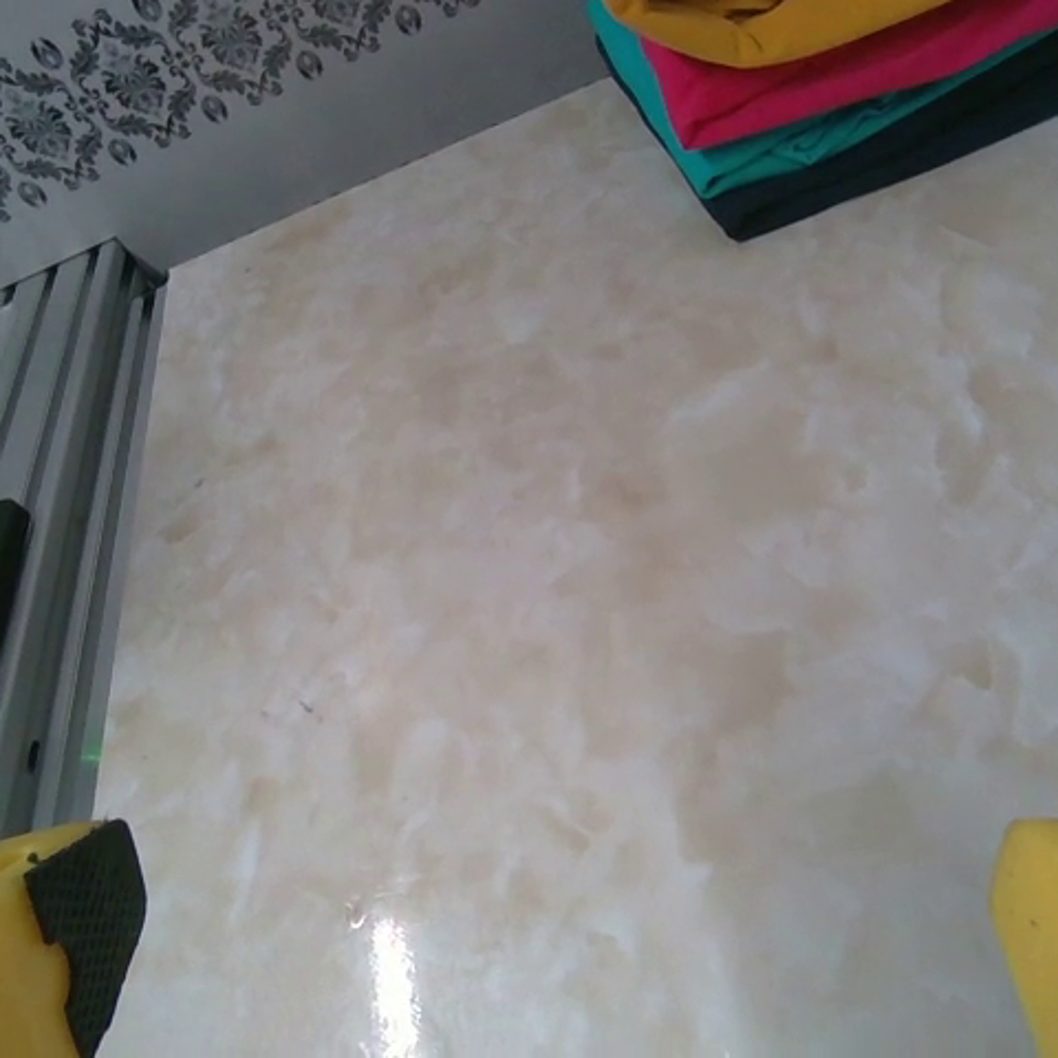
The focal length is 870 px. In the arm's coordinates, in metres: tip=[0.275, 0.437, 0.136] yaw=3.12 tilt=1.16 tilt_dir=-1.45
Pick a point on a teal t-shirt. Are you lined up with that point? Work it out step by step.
Teal t-shirt: at (805, 146)
Spot straight below the gripper: (740, 1046)
Offset right in the image ≈ 0.067 m
Offset up in the image ≈ 0.283 m
Image right, in the arm's axes = (cos(yaw), sin(yaw)) = (cos(3.12), sin(3.12)) = (-1.000, 0.022)
Image up, in the arm's axes = (-sin(yaw), cos(yaw)) = (-0.022, -1.000)
Move = offset right × image right + offset up × image up = 0.067 × (-1.000, 0.022) + 0.283 × (-0.022, -1.000) = (-0.073, -0.282) m
Goal = tip + move = (0.275, 0.437) + (-0.073, -0.282) = (0.202, 0.155) m
Distance to move = √((-0.073)² + (-0.282)²) = 0.291 m
Lined up (within 0.02 m)? 0.291 ≥ 0.02, so no
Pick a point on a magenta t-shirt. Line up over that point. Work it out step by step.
Magenta t-shirt: at (849, 78)
Spot straight below the gripper: (740, 1046)
Offset right in the image ≈ 0.083 m
Offset up in the image ≈ 0.276 m
Image right, in the arm's axes = (cos(yaw), sin(yaw)) = (cos(3.12), sin(3.12)) = (-1.000, 0.022)
Image up, in the arm's axes = (-sin(yaw), cos(yaw)) = (-0.022, -1.000)
Move = offset right × image right + offset up × image up = 0.083 × (-1.000, 0.022) + 0.276 × (-0.022, -1.000) = (-0.089, -0.274) m
Goal = tip + move = (0.275, 0.437) + (-0.089, -0.274) = (0.186, 0.163) m
Distance to move = √((-0.089)² + (-0.274)²) = 0.288 m
Lined up before moving (within 0.02 m)? 0.288 ≥ 0.02, so no
